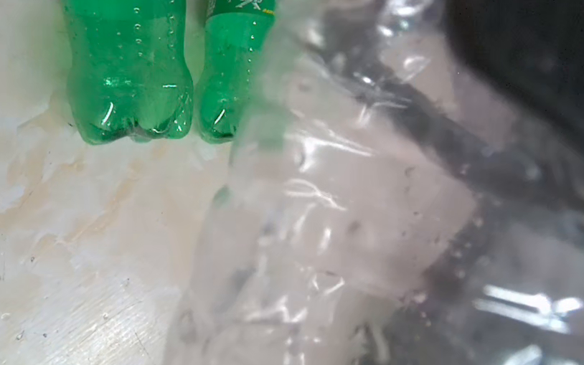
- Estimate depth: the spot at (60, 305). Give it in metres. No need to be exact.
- 0.26 metres
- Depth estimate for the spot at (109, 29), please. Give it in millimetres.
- 222 millimetres
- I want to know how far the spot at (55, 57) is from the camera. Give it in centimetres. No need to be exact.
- 25 centimetres
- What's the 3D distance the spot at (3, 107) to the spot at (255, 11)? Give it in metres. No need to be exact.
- 0.14 metres
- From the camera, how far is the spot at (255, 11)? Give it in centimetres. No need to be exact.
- 27 centimetres
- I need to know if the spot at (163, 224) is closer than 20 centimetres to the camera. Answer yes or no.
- no
